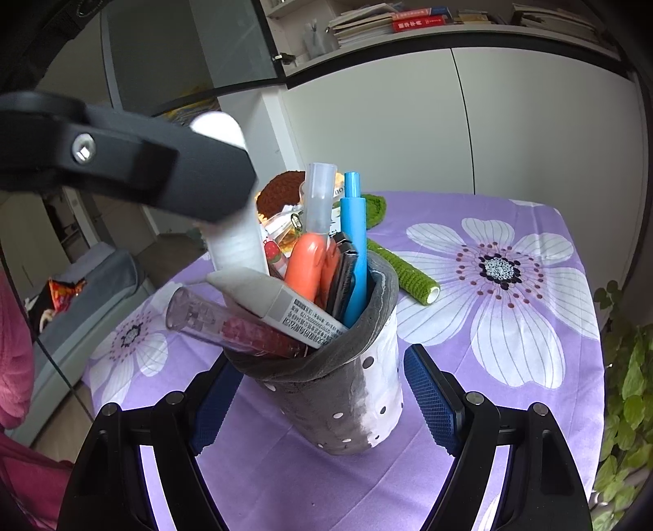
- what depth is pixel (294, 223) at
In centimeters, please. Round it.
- Around 31 cm.
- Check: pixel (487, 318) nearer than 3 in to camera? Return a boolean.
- false
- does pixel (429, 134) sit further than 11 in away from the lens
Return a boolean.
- true
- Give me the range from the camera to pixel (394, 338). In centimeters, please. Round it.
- It's roughly 9 cm from the lens.
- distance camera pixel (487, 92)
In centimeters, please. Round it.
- Pixel (487, 92) sits about 35 cm away.
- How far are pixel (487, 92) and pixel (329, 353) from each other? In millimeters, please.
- About 625 mm, straight-line.
